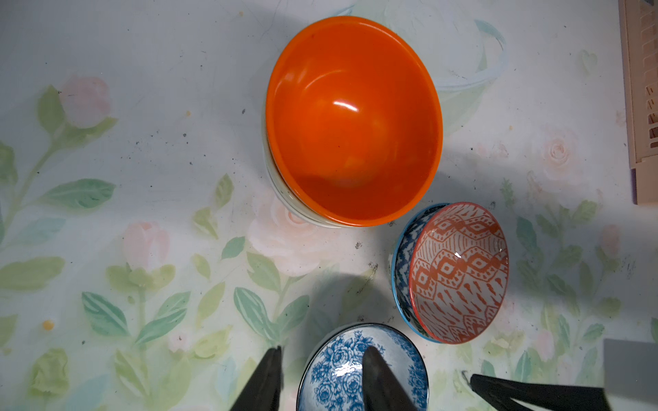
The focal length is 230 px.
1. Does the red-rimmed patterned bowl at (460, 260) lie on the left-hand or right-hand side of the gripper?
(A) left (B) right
(B) right
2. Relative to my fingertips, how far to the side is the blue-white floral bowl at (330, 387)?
0.3 inches right
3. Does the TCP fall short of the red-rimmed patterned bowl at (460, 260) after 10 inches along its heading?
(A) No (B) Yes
(A) No
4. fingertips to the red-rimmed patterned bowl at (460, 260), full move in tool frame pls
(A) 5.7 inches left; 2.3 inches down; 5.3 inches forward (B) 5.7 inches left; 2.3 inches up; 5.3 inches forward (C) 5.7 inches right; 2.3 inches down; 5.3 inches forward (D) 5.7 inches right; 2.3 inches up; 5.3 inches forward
(C) 5.7 inches right; 2.3 inches down; 5.3 inches forward
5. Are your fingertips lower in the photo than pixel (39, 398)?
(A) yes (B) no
(B) no
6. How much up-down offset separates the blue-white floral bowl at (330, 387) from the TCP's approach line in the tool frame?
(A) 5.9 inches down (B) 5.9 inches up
(A) 5.9 inches down
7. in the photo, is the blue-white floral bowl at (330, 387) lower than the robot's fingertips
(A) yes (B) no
(A) yes
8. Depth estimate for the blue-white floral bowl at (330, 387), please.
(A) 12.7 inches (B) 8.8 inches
(B) 8.8 inches
